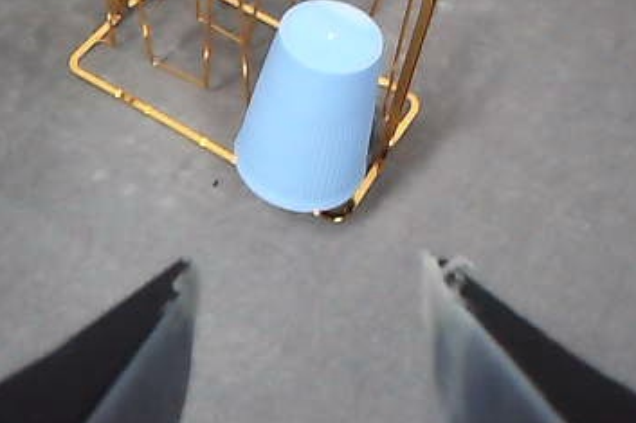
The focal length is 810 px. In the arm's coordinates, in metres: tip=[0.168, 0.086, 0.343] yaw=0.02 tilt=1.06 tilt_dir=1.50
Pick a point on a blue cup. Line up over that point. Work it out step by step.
Blue cup: at (301, 143)
Spot straight below the gripper: below the picture
Offset right in the picture ≈ 0.023 m
Offset up in the picture ≈ 0.196 m
Picture right, in the arm's axes = (cos(yaw), sin(yaw)) = (cos(0.02), sin(0.02)) = (1.000, 0.020)
Picture up, in the arm's axes = (-sin(yaw), cos(yaw)) = (-0.020, 1.000)
Move = offset right × picture right + offset up × picture up = 0.023 × (1.000, 0.020) + 0.196 × (-0.020, 1.000) = (0.019, 0.196) m
Target = tip + move = (0.168, 0.086) + (0.019, 0.196) = (0.187, 0.282) m
Length of the move = √(0.019² + 0.196²) = 0.197 m
Lined up before moving (within 0.02 m)? 0.197 ≥ 0.02, so no
